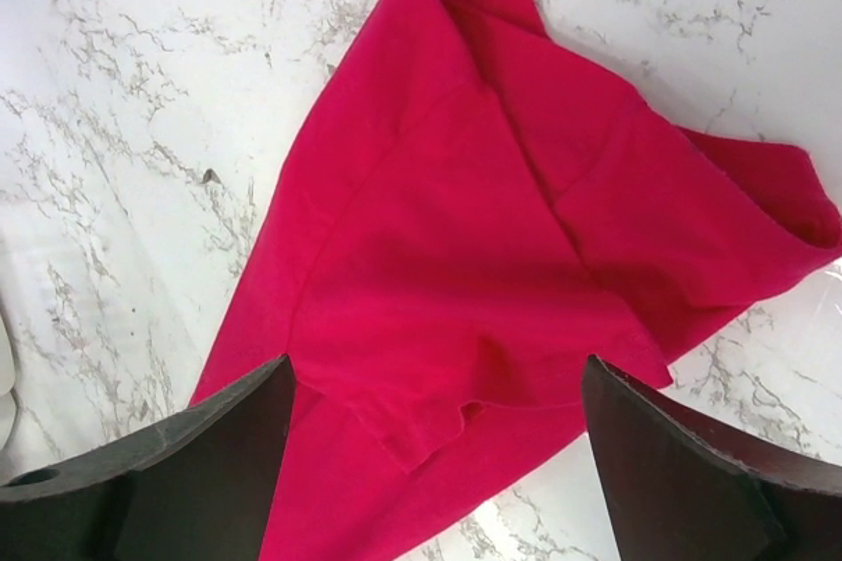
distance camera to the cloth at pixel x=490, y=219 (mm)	259
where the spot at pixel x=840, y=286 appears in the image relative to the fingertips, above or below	above
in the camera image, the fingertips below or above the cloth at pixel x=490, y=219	below
